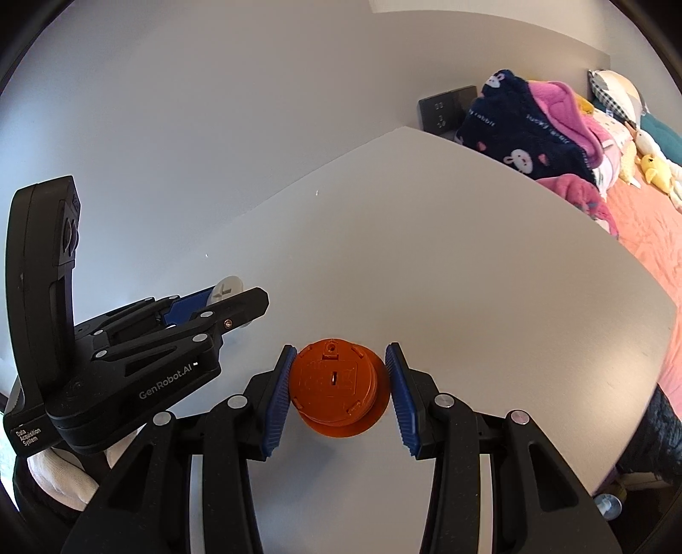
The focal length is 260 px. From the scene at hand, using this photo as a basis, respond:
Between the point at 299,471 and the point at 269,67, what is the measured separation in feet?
1.407

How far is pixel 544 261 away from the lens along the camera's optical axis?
182 mm

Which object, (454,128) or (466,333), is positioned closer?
(466,333)

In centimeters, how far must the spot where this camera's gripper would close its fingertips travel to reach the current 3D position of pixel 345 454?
8.4

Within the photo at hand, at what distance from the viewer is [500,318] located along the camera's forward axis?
0.173m

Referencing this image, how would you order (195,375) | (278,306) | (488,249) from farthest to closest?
(278,306)
(488,249)
(195,375)

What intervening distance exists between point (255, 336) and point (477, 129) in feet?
1.590

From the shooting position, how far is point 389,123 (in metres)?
0.372

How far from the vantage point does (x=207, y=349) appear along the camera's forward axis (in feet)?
0.307

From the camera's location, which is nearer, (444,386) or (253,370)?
(444,386)

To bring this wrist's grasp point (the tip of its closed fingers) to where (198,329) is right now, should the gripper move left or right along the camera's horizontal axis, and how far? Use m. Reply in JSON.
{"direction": "left", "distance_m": 0.069}

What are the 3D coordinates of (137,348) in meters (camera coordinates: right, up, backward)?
(-0.093, -0.028, -0.089)

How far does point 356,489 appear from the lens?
13.8 centimetres

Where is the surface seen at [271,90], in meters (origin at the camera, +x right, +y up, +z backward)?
(-0.092, 0.256, -0.261)

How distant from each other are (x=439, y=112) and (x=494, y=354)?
1.451 feet

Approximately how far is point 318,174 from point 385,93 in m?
0.179

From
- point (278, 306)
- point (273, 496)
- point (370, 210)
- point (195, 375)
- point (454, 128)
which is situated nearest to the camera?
point (195, 375)

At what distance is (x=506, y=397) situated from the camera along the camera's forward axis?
141mm

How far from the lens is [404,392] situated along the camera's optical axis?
0.280 ft

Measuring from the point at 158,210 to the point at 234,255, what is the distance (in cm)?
13.7

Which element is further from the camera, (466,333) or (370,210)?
(370,210)

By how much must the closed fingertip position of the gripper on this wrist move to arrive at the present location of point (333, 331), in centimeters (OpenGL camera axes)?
(-0.8, 0.0, -8.4)

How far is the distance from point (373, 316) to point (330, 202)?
169mm

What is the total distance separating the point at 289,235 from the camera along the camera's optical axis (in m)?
0.299

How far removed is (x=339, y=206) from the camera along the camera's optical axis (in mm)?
303

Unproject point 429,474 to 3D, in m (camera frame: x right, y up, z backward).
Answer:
(0.057, -0.122, -0.130)

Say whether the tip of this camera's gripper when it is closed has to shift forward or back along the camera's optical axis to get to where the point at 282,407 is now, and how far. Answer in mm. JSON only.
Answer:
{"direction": "back", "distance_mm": 39}
